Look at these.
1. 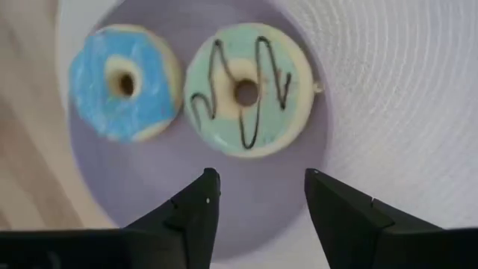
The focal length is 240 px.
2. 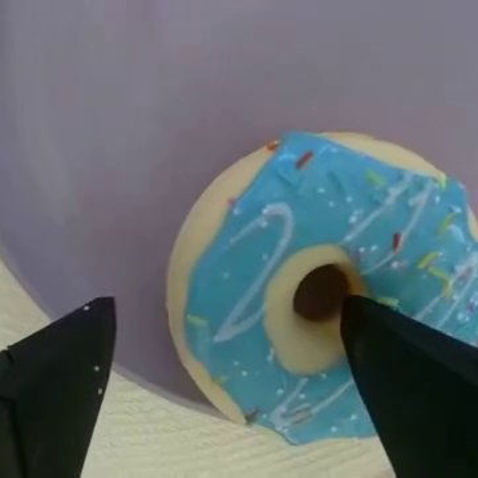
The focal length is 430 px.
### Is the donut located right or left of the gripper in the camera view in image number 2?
Right

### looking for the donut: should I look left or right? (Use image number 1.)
Left

